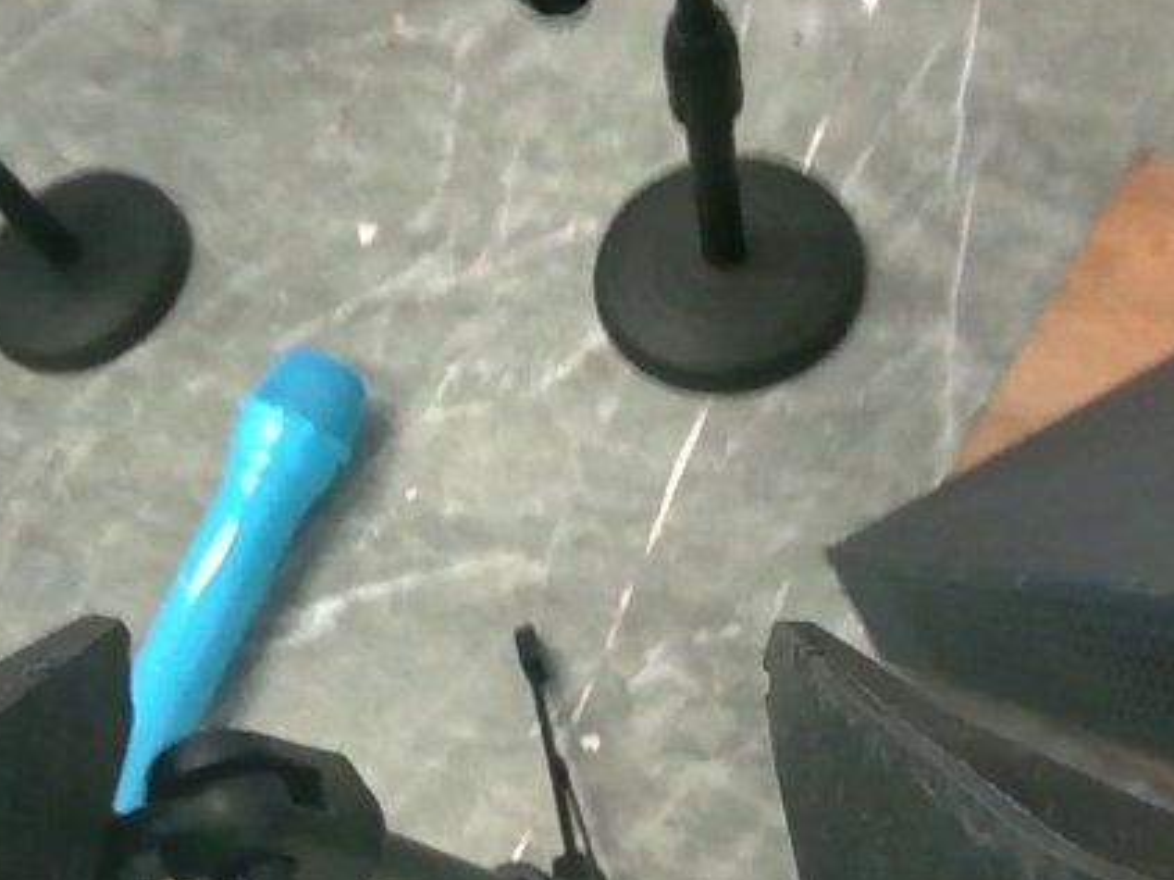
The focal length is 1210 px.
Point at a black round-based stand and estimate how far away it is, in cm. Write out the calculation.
Location: (79, 309)
Edges: (3, 353), (164, 192)
Apparent span = √((164 − 3)² + (353 − 192)²) = 228 px
True span ≈ 10.8 cm
Depth = focal length × true span ÷ apparent span = 1210 × 10.8 ÷ 228 = 57.3 cm
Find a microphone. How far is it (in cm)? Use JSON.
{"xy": [306, 406], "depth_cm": 47.7}
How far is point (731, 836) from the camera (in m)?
0.42
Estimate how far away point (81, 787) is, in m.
0.13
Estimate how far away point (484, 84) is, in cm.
57.7
